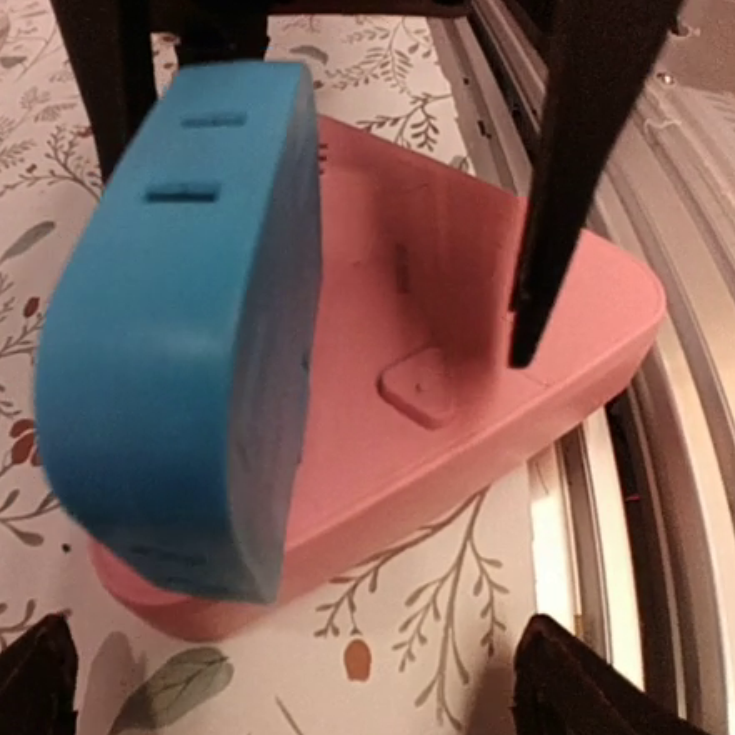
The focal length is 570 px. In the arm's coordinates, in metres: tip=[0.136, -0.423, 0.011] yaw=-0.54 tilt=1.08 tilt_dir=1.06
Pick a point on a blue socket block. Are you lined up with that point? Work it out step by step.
Blue socket block: at (175, 354)
Where the gripper would land if it went straight down: (296, 656)
Error right in the picture ≈ -0.004 m
Error up in the picture ≈ 0.010 m
Picture right, in the arm's axes = (cos(yaw), sin(yaw)) = (cos(-0.54), sin(-0.54)) = (0.858, -0.514)
Picture up, in the arm's axes = (-sin(yaw), cos(yaw)) = (0.514, 0.858)
Move = error right × picture right + error up × picture up = -0.004 × (0.858, -0.514) + 0.010 × (0.514, 0.858) = (0.002, 0.011) m
New position = tip + move = (0.136, -0.423) + (0.002, 0.011) = (0.138, -0.412) m
Distance to move = √(0.002² + 0.011²) = 0.011 m
Lined up (within 0.02 m)? 0.011 < 0.02, so yes
